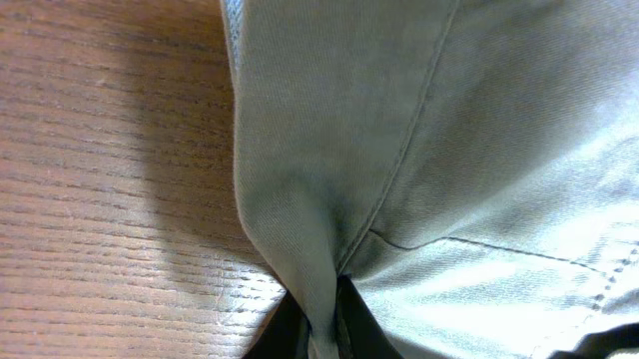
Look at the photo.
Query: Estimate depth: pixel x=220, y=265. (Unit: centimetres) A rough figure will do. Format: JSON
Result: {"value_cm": 9}
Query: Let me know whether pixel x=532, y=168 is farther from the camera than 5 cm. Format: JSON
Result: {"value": true}
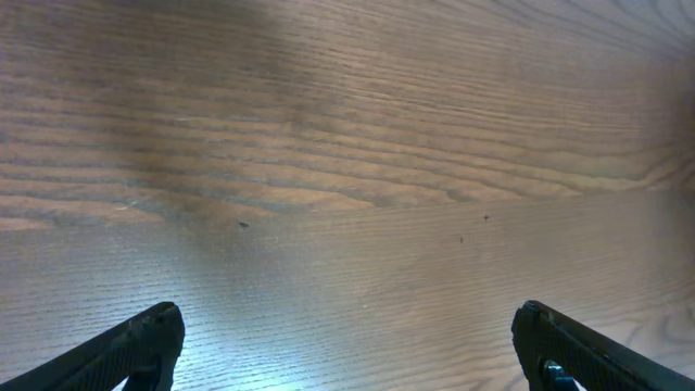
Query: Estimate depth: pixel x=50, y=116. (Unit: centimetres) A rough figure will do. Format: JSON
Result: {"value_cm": 21}
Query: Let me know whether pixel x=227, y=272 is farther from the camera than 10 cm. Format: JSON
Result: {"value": true}
